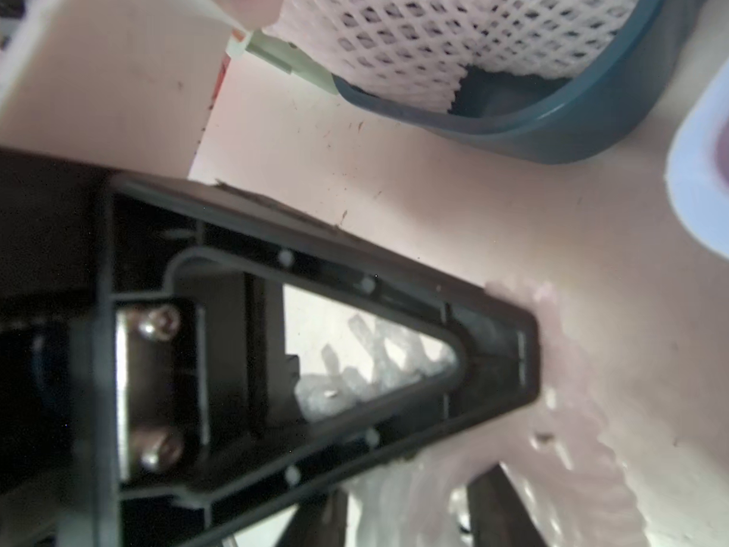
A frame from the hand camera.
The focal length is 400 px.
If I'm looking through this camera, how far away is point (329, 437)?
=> 8.5 centimetres.
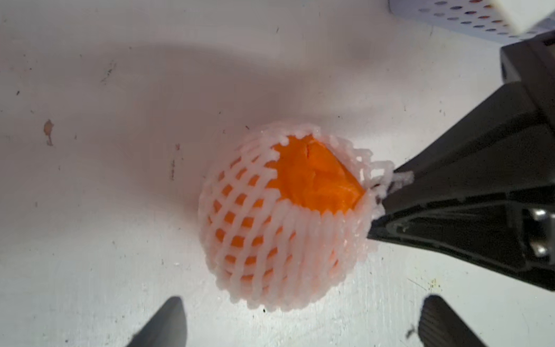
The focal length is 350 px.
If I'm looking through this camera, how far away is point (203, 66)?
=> 18.8 centimetres.
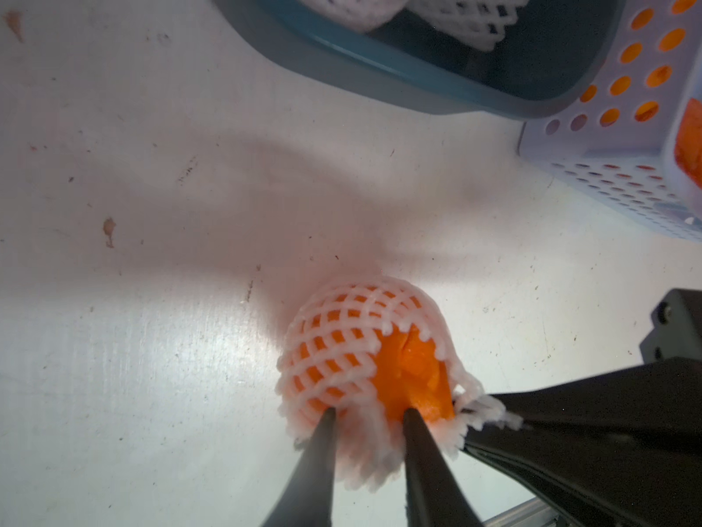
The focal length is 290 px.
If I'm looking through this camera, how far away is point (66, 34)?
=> 10.1 centimetres.
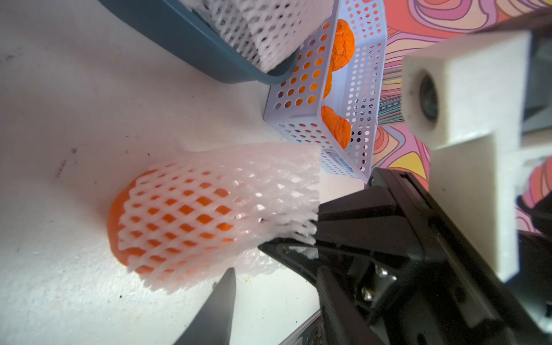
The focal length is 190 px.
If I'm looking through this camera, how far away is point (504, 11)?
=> 49.2 centimetres.
